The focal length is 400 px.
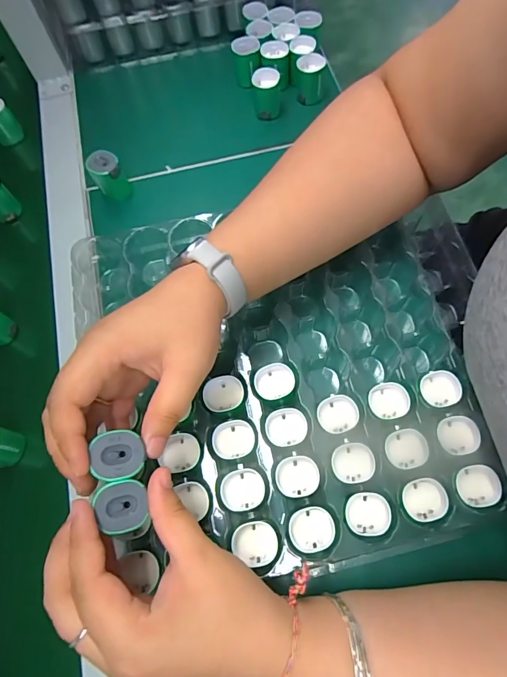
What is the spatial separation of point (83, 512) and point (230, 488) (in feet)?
0.35

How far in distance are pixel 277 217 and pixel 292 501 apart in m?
0.19

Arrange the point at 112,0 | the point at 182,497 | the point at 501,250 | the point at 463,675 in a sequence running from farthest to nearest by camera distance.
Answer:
the point at 112,0 → the point at 182,497 → the point at 501,250 → the point at 463,675

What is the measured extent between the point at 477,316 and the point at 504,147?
121 millimetres

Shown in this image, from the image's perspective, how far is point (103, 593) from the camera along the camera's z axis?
176mm

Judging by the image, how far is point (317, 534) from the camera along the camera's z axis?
261 millimetres

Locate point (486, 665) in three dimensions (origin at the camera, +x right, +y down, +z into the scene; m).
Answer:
(0.128, 0.180, 0.191)

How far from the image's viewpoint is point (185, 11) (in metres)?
0.51

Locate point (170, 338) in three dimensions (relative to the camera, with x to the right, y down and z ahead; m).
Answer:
(-0.047, 0.002, 0.233)

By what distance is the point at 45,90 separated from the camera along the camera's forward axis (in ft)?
1.68

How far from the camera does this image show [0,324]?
0.38 meters

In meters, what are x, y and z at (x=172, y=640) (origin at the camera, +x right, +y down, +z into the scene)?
(-0.037, 0.142, 0.173)

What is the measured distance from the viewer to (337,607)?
21.6 cm

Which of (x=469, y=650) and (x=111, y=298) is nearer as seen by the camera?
(x=469, y=650)

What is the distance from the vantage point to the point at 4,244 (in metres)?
0.47

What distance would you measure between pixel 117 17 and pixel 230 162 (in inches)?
8.64

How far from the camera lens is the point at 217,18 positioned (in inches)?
20.35

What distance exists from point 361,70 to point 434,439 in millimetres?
1907

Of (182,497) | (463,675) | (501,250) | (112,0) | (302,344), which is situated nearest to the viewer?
(463,675)

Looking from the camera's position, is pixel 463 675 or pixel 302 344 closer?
pixel 463 675

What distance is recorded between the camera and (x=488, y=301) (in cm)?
24.4

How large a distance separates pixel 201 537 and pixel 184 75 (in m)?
0.53

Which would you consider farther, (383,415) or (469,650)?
(383,415)
